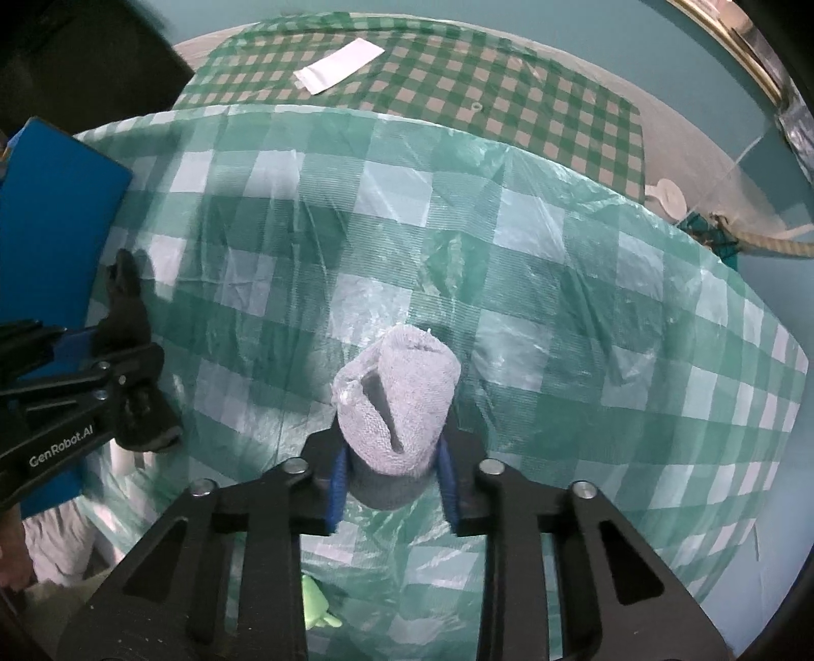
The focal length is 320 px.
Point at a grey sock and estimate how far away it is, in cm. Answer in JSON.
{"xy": [394, 393], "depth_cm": 9.6}
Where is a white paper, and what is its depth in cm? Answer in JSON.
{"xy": [331, 69], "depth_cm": 49.9}
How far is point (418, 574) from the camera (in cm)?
12.8
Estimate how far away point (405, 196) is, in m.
0.137
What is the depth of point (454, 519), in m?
0.068
